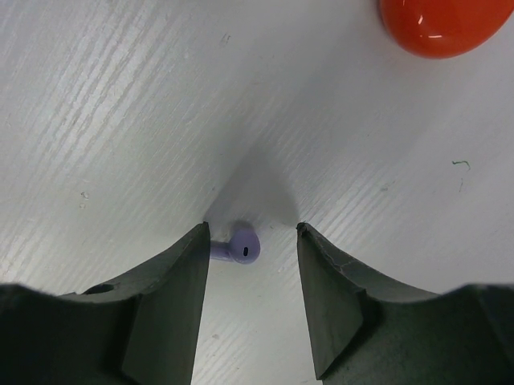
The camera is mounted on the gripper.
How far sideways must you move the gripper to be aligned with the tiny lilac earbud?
0.5 centimeters to the left
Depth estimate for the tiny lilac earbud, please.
around 15.3 centimeters
